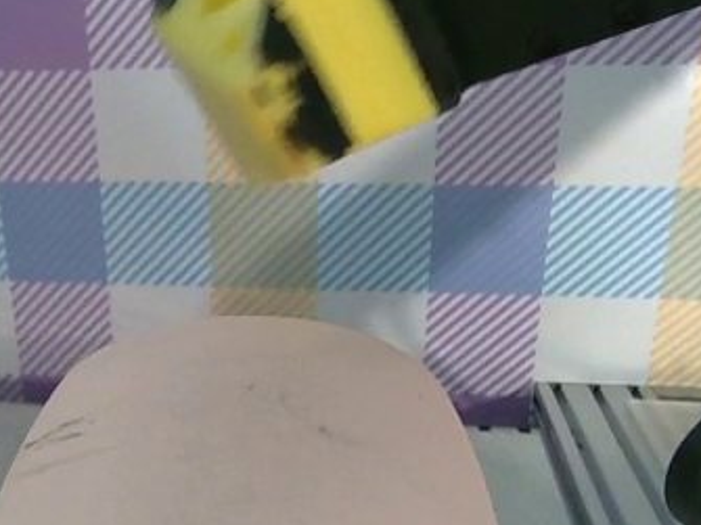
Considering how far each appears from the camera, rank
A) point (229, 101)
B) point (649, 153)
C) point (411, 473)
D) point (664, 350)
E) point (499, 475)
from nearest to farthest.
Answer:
point (411, 473) → point (229, 101) → point (499, 475) → point (649, 153) → point (664, 350)

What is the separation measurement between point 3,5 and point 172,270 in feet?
0.799

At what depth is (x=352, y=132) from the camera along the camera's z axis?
0.127m

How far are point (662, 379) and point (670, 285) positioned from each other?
8.0cm

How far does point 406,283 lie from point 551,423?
5.94 inches

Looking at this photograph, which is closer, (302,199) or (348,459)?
(348,459)

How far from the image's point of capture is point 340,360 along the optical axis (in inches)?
3.40

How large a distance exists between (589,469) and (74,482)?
1.821 feet

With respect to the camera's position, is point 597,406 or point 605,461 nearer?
point 605,461

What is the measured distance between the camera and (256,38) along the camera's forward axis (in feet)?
0.363

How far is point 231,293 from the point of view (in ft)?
2.209

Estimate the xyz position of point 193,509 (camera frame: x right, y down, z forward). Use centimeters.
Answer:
(-1.2, 1.9, 6.0)

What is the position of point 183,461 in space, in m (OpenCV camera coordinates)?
(-0.014, 0.016, 0.066)

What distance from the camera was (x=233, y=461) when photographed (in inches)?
2.63

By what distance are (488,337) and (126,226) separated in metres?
0.307

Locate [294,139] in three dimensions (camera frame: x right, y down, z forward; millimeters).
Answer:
(-8, -16, 111)

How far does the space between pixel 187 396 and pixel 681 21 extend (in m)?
0.606

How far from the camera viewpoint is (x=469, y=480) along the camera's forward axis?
7.0cm

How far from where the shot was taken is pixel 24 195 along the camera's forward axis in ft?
2.130

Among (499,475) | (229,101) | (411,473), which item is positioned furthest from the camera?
(499,475)

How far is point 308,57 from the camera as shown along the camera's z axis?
0.120 m

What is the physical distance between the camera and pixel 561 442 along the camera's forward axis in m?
0.606

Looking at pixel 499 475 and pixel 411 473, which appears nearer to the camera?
pixel 411 473
